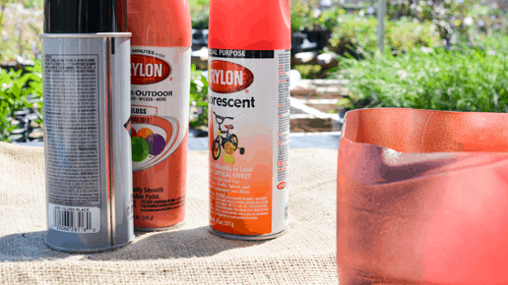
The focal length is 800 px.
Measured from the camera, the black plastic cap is fifty-seven centimetres away.
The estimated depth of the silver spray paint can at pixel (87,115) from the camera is fifty-eight centimetres.
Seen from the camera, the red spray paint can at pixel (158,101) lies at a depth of sixty-four centimetres.
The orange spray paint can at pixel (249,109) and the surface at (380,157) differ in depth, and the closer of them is the surface at (380,157).
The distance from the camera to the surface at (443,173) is forty-two centimetres.
